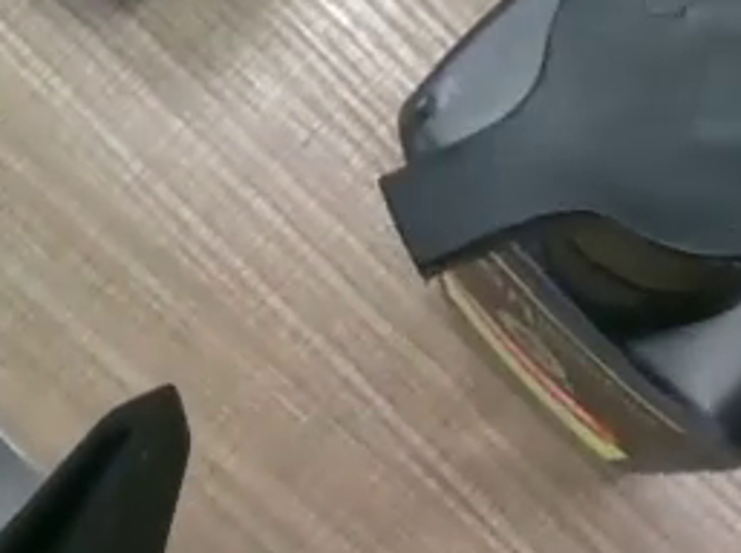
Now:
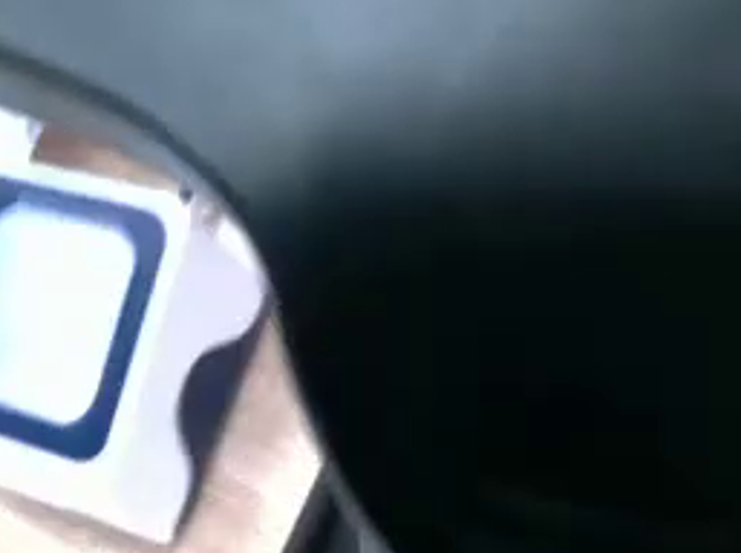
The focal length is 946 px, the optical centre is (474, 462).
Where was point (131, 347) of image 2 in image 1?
out of view
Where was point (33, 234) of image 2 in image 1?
out of view
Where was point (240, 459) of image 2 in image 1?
out of view
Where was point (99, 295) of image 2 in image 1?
out of view
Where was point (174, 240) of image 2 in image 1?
out of view
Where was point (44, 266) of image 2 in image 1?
out of view
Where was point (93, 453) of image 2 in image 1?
out of view
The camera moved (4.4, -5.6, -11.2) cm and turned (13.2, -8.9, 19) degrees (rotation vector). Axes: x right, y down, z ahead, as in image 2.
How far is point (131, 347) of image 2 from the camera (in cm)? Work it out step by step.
Same point in image 1: out of view, so can't triangulate
Depth by eye ≈ 30.0 cm
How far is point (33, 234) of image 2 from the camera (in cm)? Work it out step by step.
Same point in image 1: out of view, so can't triangulate
Depth by eye ≈ 32.2 cm
